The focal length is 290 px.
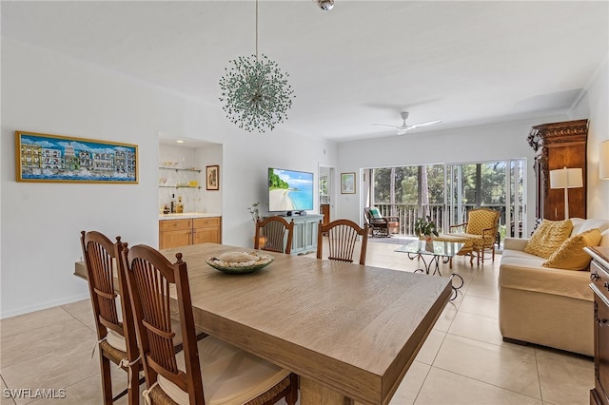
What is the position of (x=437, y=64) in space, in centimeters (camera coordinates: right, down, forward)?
(151, -158, 330)

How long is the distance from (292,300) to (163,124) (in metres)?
3.71

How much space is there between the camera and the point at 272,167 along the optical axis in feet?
19.1

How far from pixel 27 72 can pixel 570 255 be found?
201 inches

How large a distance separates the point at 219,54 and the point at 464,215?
6.26m

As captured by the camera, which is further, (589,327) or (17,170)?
(17,170)

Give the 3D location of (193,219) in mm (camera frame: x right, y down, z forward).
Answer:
(-1696, 255, 4434)

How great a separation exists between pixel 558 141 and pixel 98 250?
539 centimetres

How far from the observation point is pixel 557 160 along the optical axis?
4.08 metres

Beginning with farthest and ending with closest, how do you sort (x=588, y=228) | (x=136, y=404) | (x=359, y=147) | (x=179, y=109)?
(x=359, y=147)
(x=179, y=109)
(x=588, y=228)
(x=136, y=404)

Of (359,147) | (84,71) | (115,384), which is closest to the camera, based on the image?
(115,384)

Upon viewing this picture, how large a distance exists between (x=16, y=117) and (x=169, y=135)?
1.60m

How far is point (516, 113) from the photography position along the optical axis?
17.2ft

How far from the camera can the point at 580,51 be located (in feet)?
9.97

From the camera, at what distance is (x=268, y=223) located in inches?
105

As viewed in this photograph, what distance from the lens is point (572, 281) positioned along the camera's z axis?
2.10 m

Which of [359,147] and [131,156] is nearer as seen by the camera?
[131,156]

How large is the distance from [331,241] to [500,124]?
5.56m

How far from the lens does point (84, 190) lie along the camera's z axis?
330 cm

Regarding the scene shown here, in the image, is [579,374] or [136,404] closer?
[136,404]

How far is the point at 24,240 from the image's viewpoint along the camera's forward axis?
9.53ft

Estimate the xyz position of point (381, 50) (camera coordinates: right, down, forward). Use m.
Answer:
(0.79, -1.57, 3.00)

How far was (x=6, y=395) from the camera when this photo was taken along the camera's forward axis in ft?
5.74
